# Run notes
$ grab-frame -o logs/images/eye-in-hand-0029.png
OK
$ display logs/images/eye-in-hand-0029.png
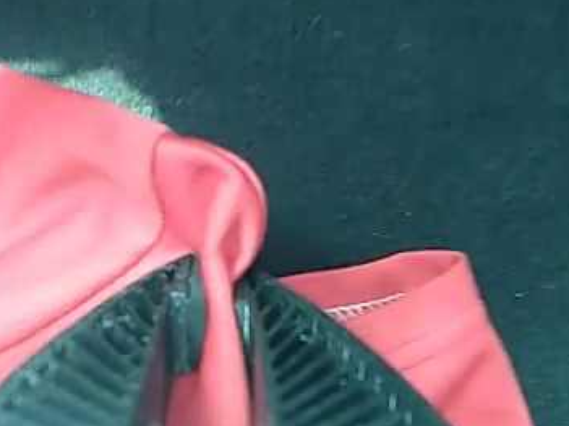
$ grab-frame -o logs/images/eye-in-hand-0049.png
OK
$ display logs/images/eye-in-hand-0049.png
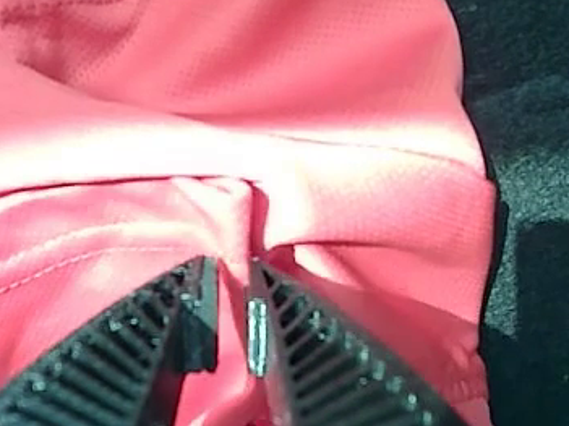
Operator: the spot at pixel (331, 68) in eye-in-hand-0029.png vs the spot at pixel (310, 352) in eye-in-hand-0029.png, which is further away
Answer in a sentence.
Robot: Given the spot at pixel (331, 68) in eye-in-hand-0029.png and the spot at pixel (310, 352) in eye-in-hand-0029.png, the farther one from the lens is the spot at pixel (331, 68) in eye-in-hand-0029.png.
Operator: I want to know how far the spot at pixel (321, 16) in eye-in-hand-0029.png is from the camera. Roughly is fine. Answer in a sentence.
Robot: Seen from the camera, the spot at pixel (321, 16) in eye-in-hand-0029.png lies at a depth of 21 cm.
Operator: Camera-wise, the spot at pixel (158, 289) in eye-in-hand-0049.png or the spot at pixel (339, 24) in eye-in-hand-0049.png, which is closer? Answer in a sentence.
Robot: Measured from the camera, the closer of the spot at pixel (158, 289) in eye-in-hand-0049.png and the spot at pixel (339, 24) in eye-in-hand-0049.png is the spot at pixel (158, 289) in eye-in-hand-0049.png.
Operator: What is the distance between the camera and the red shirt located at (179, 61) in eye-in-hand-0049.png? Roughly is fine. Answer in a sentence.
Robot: The red shirt located at (179, 61) in eye-in-hand-0049.png is at a depth of 15 cm.
